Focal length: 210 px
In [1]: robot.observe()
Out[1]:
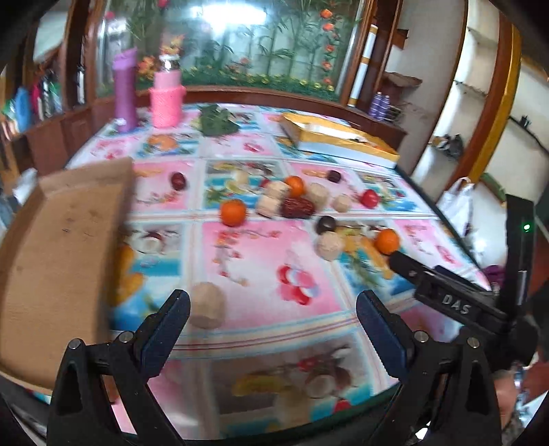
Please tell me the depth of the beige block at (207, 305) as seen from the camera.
148 mm.
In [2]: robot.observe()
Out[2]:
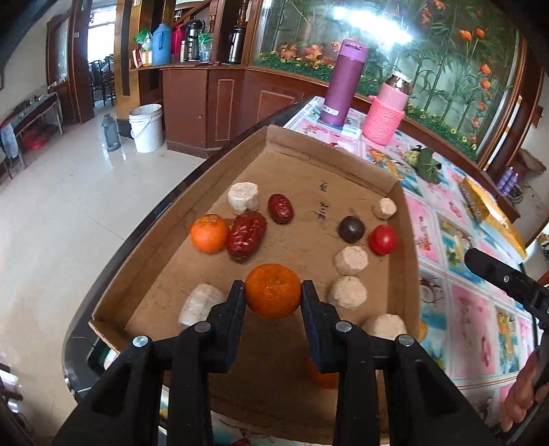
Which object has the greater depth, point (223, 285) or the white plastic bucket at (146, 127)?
The white plastic bucket at (146, 127).
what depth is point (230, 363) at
68 mm.
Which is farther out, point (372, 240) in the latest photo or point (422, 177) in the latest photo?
Point (422, 177) in the latest photo.
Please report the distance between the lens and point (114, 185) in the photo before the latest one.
243 mm.
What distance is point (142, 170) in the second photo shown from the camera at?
1343 mm.
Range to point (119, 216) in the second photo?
1054 mm.
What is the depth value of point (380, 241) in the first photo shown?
245 mm.
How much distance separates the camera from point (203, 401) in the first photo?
106 mm.
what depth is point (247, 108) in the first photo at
562 mm.
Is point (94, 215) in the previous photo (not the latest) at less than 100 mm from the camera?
No.
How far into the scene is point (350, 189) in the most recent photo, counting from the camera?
264 mm.
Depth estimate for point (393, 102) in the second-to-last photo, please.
1295 mm.
